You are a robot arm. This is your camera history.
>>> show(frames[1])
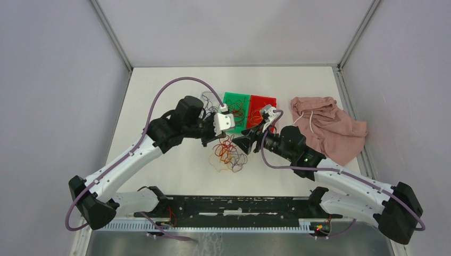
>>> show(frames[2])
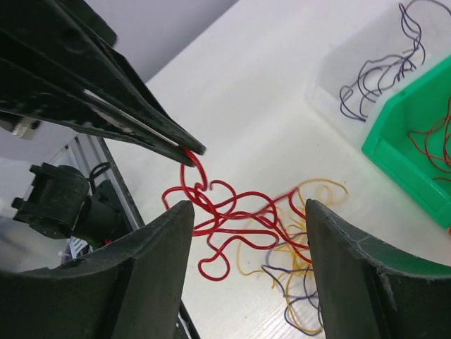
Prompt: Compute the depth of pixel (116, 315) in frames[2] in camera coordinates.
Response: approximately 2.7 in

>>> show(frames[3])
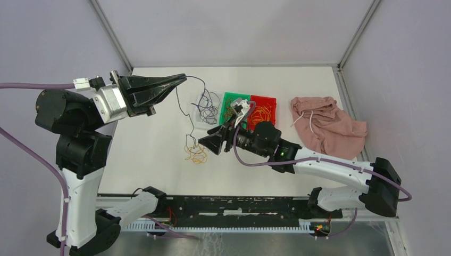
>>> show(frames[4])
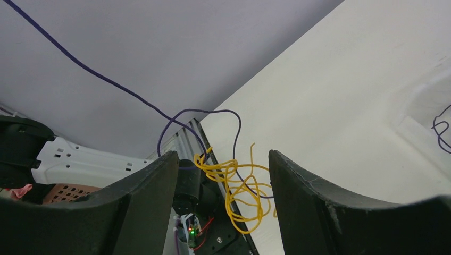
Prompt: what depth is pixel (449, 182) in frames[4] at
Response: approximately 12.0 in

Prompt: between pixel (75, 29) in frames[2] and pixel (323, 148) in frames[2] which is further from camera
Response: pixel (323, 148) in frames[2]

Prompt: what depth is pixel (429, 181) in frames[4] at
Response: approximately 12.5 in

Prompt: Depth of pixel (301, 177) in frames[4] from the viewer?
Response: approximately 3.8 in

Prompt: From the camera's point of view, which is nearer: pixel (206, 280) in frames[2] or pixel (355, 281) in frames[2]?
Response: pixel (355, 281) in frames[2]

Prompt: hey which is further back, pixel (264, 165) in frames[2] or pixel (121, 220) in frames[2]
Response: pixel (121, 220) in frames[2]

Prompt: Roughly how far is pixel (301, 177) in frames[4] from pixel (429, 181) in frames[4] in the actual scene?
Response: approximately 13.4 in

